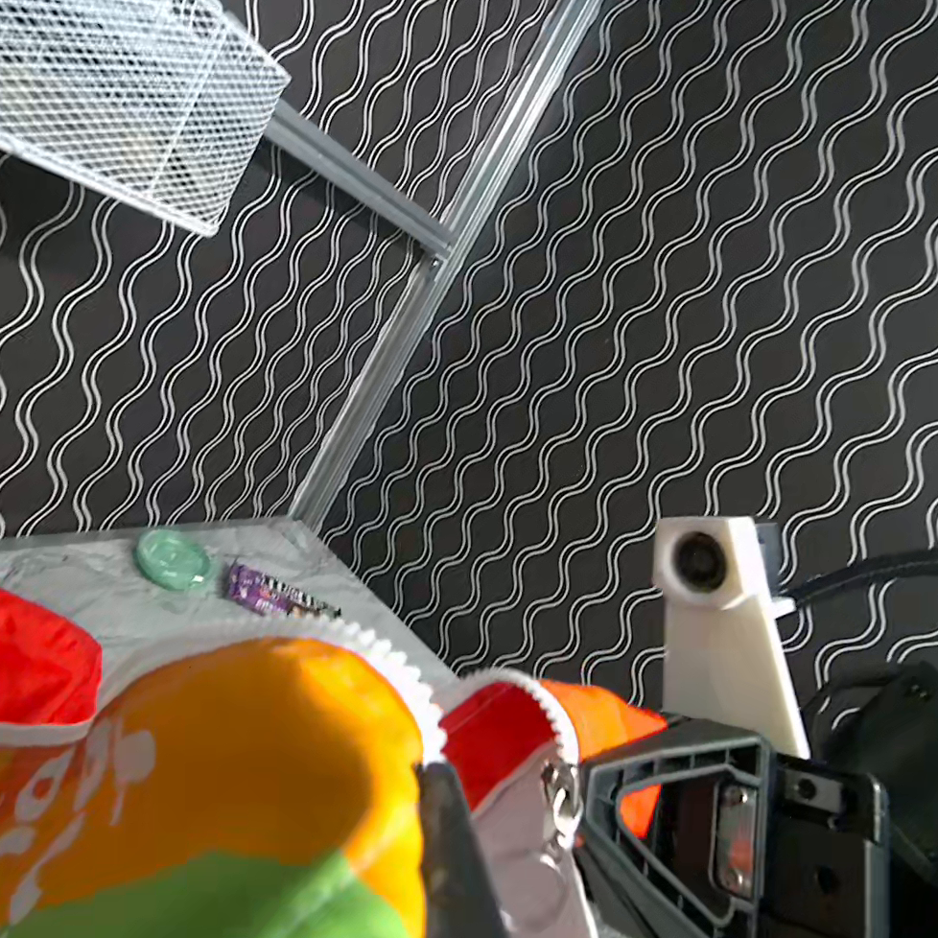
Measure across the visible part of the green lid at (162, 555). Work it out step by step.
Real size ≈ 7.4 cm
Edge pixels: (137, 542), (208, 580)
Size in pixels = √((208 - 137)² + (580 - 542)²) = 81 px
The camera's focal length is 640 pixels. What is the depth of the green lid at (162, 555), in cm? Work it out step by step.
Depth = focal length × real size / size in pixels = 640 × 7.4 / 81 = 58.5 cm
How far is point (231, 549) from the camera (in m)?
0.706
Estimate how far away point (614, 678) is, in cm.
70.5
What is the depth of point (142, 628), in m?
0.533
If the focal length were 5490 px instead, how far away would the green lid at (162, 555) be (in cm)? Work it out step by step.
Depth = focal length × real size / size in pixels = 5490 × 7.4 / 81 = 501.6 cm
